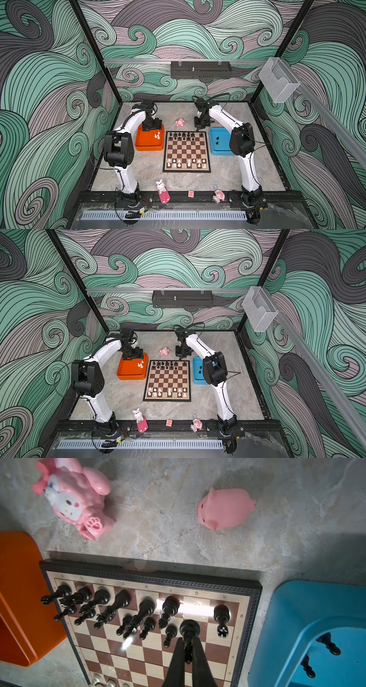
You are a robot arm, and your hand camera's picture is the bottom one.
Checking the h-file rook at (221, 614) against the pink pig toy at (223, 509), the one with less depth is the pink pig toy.
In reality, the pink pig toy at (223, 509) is 0.037 meters wide.
